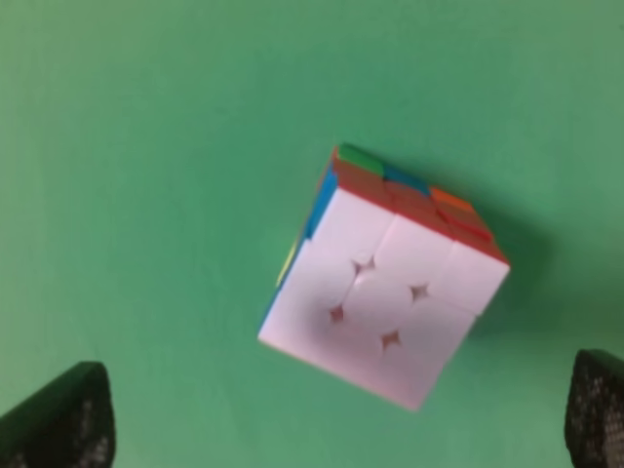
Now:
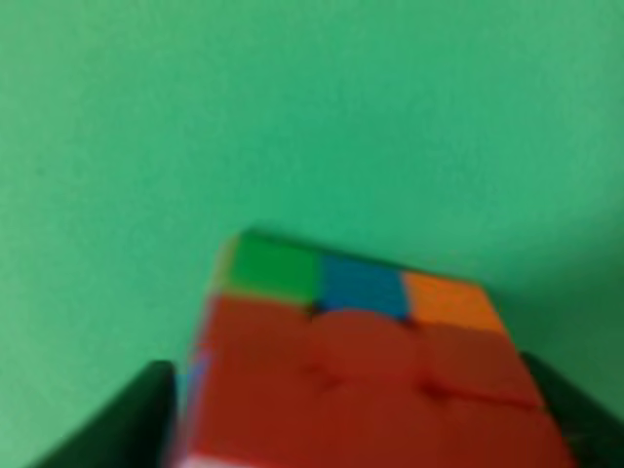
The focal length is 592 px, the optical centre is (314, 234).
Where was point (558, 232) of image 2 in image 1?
[504, 167]
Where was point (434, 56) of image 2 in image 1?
[436, 63]
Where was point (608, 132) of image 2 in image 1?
[531, 109]
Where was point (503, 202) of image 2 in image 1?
[473, 147]
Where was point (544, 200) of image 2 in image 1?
[496, 147]
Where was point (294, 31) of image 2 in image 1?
[363, 48]
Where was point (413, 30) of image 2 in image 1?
[425, 50]
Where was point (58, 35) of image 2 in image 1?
[242, 46]
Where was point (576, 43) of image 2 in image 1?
[512, 59]
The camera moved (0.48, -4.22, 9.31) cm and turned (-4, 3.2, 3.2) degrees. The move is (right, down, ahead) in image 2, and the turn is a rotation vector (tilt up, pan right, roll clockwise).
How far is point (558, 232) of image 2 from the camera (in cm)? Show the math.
Match in image 1: (504, 167)
Lens distortion: small
Without the rotation = (504, 167) rotated by (4, -3.2, -3.2) degrees = (465, 117)
Parallax in y = 117 - 232 = -115 px
Pixels from centre = 117 - 234 = -117 px
Depth = (focal length · move down - pixels from centre · move ahead) / parallax = (592 · (-4.22) - (-117) · 9.31) / (-115) = (-2498.24 - (-1089.27)) / (-115) = -1408.97 / (-115) = 12.3 cm
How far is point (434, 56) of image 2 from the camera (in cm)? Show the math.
Match in image 1: (436, 63)
Lens distortion: small
Without the rotation = (436, 63) rotated by (4, -3.2, -3.2) degrees = (393, 13)
Parallax in y = 13 - 56 = -43 px
Pixels from centre = 13 - 234 = -221 px
Depth = (focal length · move down - pixels from centre · move ahead) / parallax = (592 · (-4.22) - (-221) · 9.31) / (-43) = (-2498.24 - (-2057.51)) / (-43) = -440.73 / (-43) = 10.2 cm
